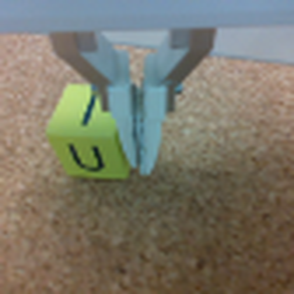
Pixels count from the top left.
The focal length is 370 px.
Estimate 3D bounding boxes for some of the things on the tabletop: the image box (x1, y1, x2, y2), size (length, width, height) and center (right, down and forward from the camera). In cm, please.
1. yellow-green letter cube: [46, 84, 130, 178]; [3.5, 3.3, 3.9]; [-2.6, -0.6, 19.1] cm

